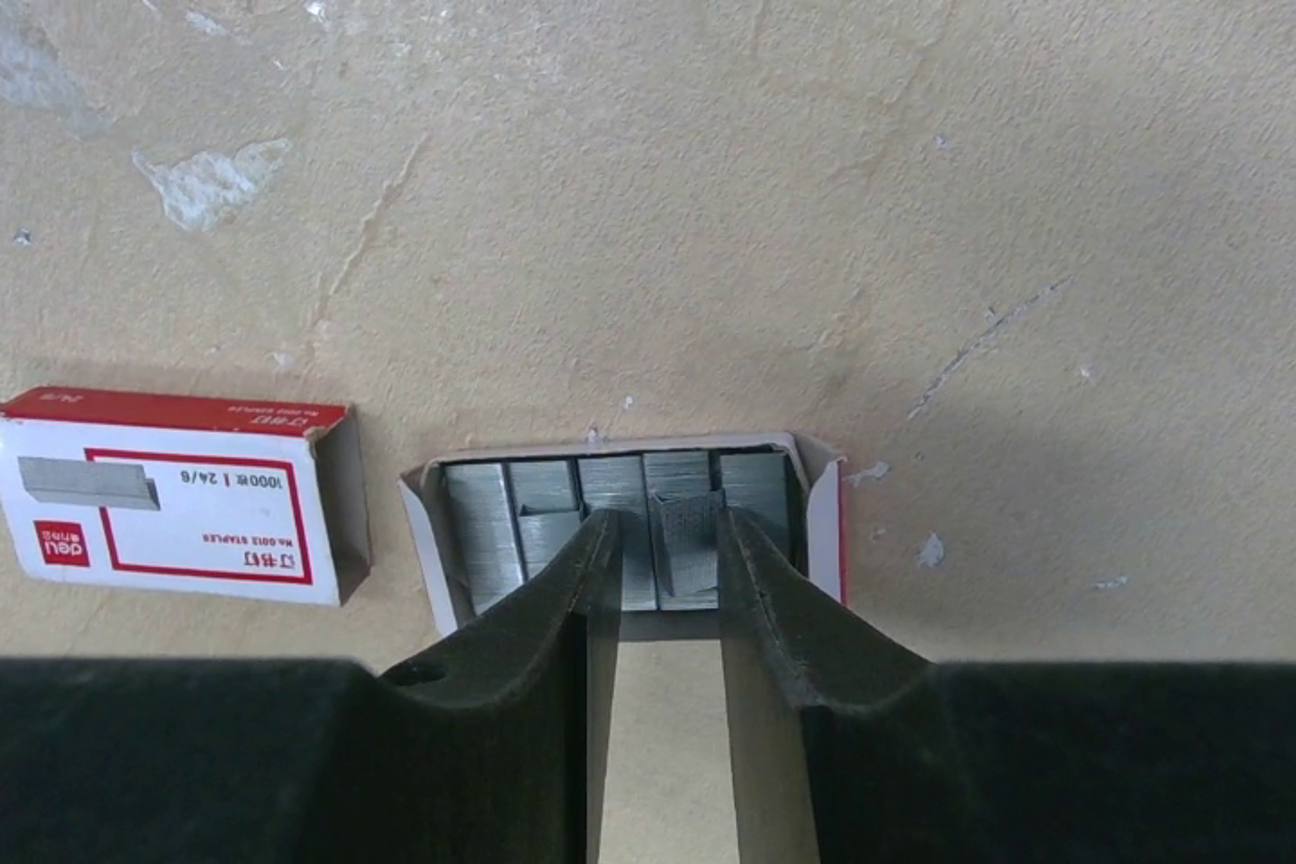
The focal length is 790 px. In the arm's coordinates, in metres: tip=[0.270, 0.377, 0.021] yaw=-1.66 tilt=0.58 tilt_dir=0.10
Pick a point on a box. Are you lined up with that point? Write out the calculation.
Box: at (171, 494)
Spot straight below the gripper: (671, 515)
Gap right in the picture: about -0.097 m
Gap up in the picture: about 0.004 m
Picture right, in the arm's axes = (cos(yaw), sin(yaw)) = (cos(-1.66), sin(-1.66)) = (-0.089, -0.996)
Picture up, in the arm's axes = (-sin(yaw), cos(yaw)) = (0.996, -0.089)
Move = gap right * picture right + gap up * picture up = -0.097 * (-0.089, -0.996) + 0.004 * (0.996, -0.089) = (0.013, 0.096) m
Goal = tip + move = (0.270, 0.377) + (0.013, 0.096) = (0.283, 0.473) m
Length of the move = sqrt(0.013^2 + 0.096^2) = 0.097 m
Lined up (within 0.02 m)? 0.097 >= 0.02, so no
